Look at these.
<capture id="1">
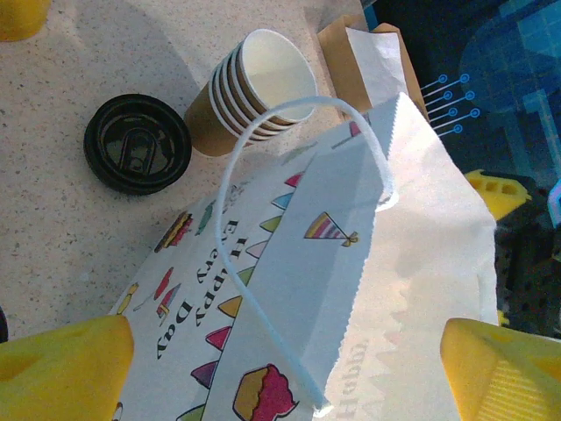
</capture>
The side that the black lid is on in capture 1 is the left.
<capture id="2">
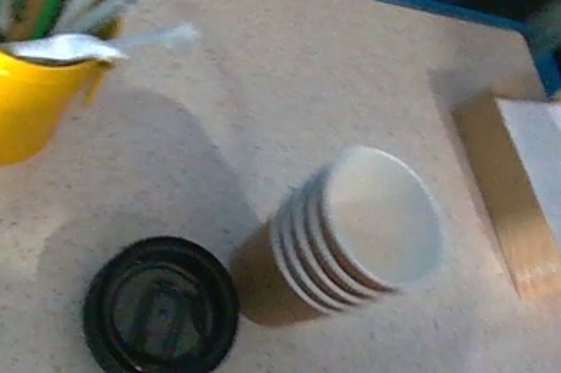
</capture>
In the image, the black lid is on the left.
